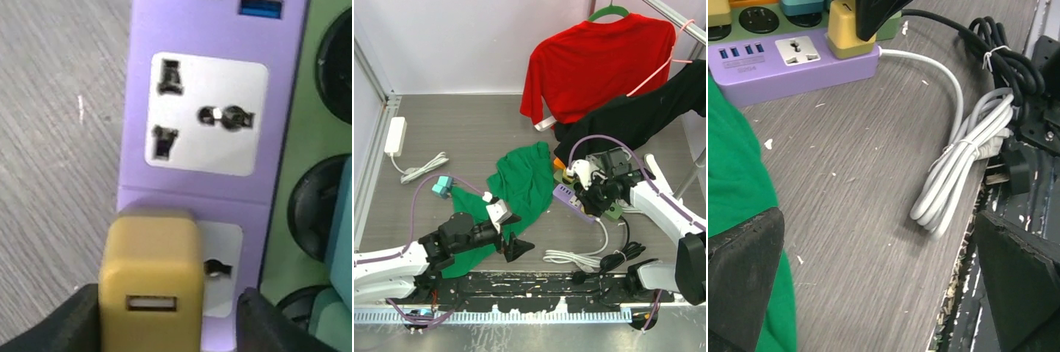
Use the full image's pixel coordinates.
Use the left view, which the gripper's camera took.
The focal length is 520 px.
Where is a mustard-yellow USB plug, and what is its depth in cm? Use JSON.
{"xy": [150, 322], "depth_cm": 12.6}
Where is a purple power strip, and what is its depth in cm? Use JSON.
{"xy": [203, 119], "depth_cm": 15.5}
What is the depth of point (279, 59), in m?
0.149
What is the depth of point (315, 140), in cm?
15.8
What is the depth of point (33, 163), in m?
0.192
